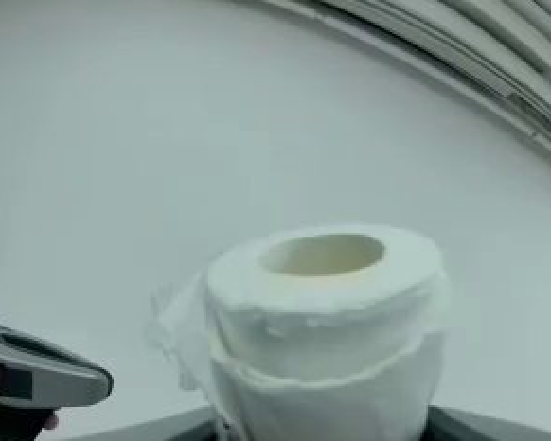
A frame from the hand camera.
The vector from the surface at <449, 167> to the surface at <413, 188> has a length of 10.4 inches.
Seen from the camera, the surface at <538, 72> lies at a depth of 38.9 inches.
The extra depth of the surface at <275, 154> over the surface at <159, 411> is 13.0 inches.
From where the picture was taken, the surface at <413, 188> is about 45.1 inches away.
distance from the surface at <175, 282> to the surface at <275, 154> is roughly 23.3 inches
